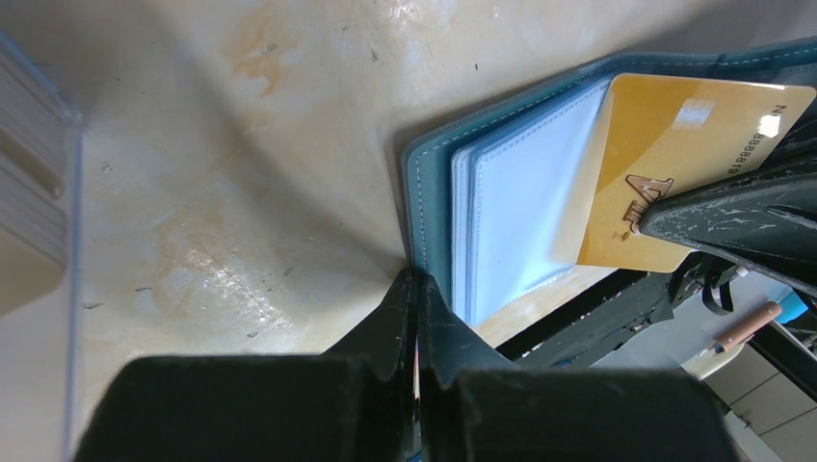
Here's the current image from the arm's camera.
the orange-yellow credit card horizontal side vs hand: right
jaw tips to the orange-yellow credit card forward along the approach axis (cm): 2.4
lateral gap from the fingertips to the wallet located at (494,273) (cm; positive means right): 2.9
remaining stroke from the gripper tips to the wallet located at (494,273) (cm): 0.6
